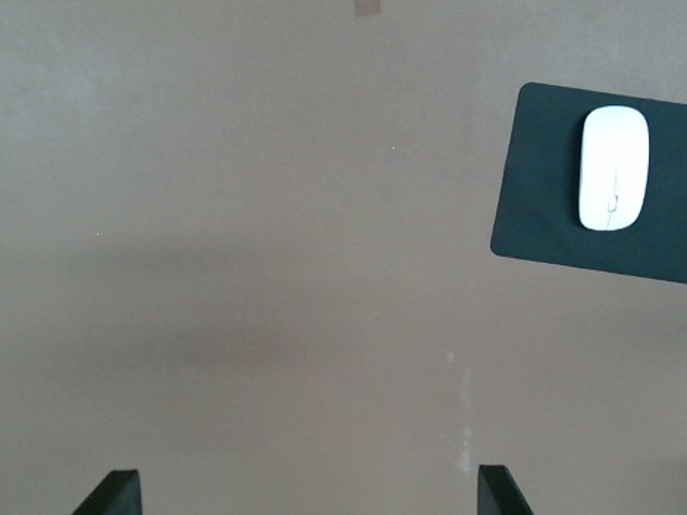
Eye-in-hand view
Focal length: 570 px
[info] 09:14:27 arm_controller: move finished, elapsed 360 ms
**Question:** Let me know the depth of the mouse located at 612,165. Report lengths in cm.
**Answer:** about 50.2 centimetres

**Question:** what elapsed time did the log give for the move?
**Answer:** 360 ms

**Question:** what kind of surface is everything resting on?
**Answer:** a plain brownish-grey flat surface

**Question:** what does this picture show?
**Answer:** a white computer mouse sits on a dark mouse pad at the right of a mostly bare brownish-grey surface, with two dark gripper fingers at the bottom edge.

